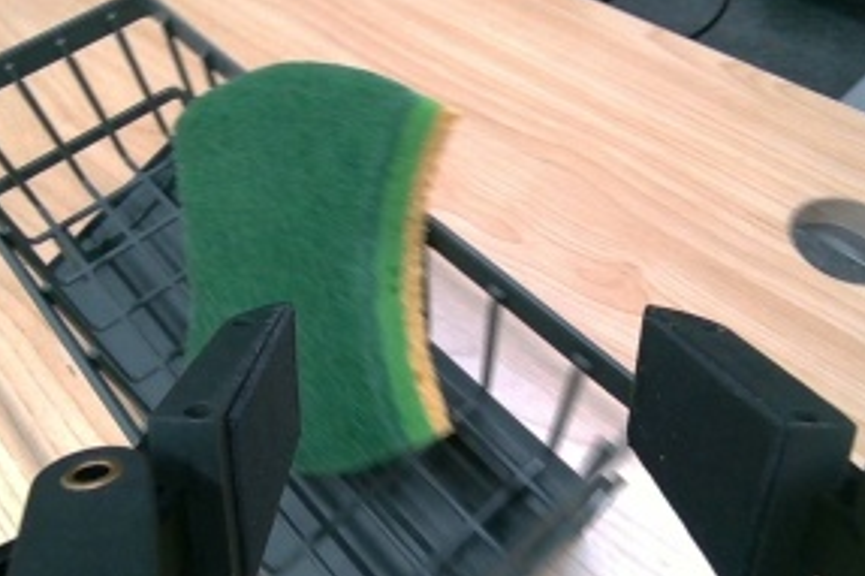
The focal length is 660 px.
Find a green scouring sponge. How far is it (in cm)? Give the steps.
Pixel: (308, 140)
Endpoints: (311, 64), (315, 471)
Span in the image = sqrt((315 - 311)**2 + (471 - 64)**2) = 407 px
True span ~ 9.6 cm
Distance from the camera = focal length * true span / span in the image = 660 * 9.6 / 407 = 15.6 cm
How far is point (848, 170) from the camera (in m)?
0.307
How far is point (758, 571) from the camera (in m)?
0.076
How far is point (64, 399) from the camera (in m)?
0.263
